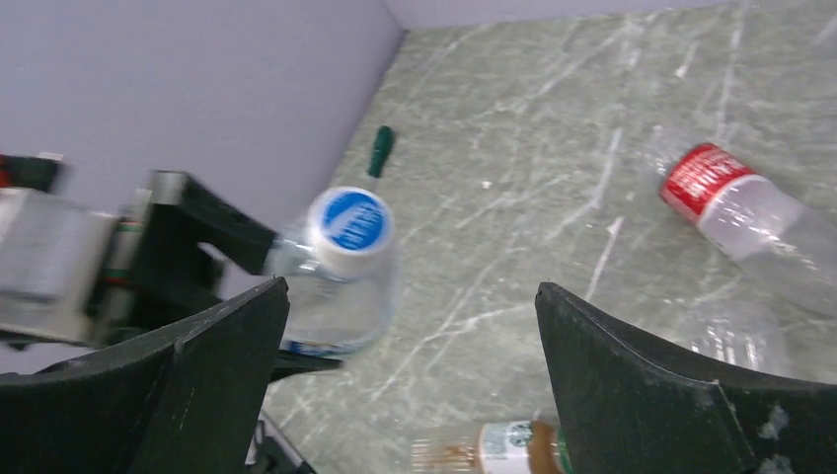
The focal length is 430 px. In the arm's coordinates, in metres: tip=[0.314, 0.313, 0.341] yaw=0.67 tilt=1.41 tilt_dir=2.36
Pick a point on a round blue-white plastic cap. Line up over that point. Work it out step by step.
Round blue-white plastic cap: pixel (349, 216)
Going straight down, the gripper lands at: (633, 400)
Offset right in the image ~ -0.014 m
Offset up in the image ~ 0.025 m
Image right, in the arm's axes = (cos(yaw), sin(yaw)) = (cos(0.67), sin(0.67)) = (0.784, 0.621)
Image up, in the arm's axes = (-sin(yaw), cos(yaw)) = (-0.621, 0.784)
Move = offset right * image right + offset up * image up = -0.014 * (0.784, 0.621) + 0.025 * (-0.621, 0.784) = (-0.027, 0.011) m
Goal = tip + move = (0.314, 0.313) + (-0.027, 0.011) = (0.287, 0.324) m
Distance to move = sqrt((-0.027)**2 + 0.011**2) = 0.029 m
Lined up already (within 0.02 m)? 0.029 >= 0.02, so no
